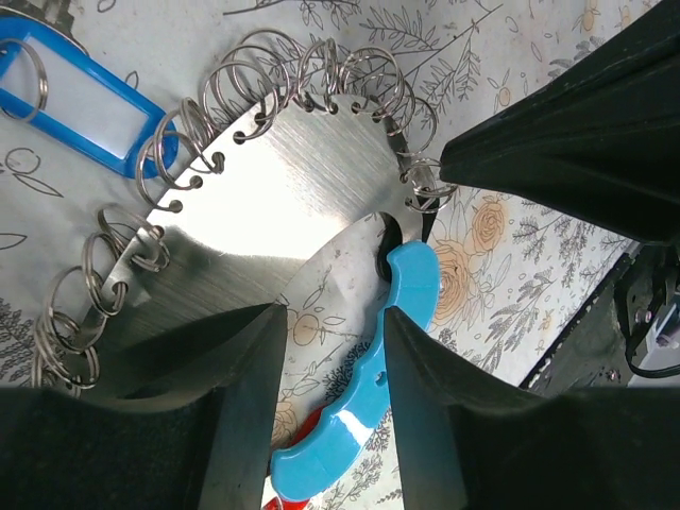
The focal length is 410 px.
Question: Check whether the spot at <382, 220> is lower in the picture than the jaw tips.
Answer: Nope.

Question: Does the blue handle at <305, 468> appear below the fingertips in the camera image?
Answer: Yep.

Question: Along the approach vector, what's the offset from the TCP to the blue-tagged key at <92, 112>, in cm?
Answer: About 1.8 centimeters along the axis.

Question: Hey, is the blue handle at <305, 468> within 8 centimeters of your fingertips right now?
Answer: yep

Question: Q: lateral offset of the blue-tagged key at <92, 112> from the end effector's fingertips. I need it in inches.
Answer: 2.4 inches to the left, approximately.

